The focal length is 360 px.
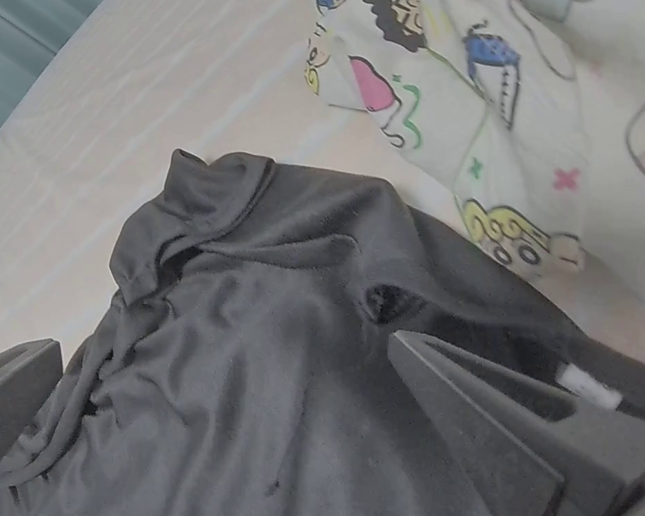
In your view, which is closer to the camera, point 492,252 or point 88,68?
point 492,252

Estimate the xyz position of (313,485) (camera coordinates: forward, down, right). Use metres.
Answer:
(0.146, 0.096, 0.001)

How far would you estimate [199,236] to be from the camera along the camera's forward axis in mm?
190

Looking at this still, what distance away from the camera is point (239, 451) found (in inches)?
6.51

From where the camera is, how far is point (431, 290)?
12.0 cm

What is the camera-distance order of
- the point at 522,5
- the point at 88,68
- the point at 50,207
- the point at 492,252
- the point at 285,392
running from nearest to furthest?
the point at 522,5
the point at 492,252
the point at 285,392
the point at 50,207
the point at 88,68

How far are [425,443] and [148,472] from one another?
0.15 m

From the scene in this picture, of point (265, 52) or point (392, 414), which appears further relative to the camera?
point (265, 52)

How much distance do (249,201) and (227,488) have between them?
14.5 centimetres

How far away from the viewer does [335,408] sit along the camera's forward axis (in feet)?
0.50

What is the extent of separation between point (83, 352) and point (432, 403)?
0.784ft

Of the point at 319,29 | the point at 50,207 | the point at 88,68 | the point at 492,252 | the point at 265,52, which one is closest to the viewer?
the point at 492,252

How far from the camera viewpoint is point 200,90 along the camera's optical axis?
280 millimetres

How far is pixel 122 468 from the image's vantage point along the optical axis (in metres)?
0.19

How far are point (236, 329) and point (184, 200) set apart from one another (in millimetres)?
85

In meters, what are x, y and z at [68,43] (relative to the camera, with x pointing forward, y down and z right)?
(0.746, -0.619, -0.736)

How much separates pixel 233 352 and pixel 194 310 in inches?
1.46

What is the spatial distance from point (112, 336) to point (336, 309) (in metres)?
0.15

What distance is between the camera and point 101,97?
15.84 inches

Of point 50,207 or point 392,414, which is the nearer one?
point 392,414

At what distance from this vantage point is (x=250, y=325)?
181 mm

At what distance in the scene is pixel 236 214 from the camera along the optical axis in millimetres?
188

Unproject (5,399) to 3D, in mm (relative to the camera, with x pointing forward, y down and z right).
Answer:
(57, 35, -63)
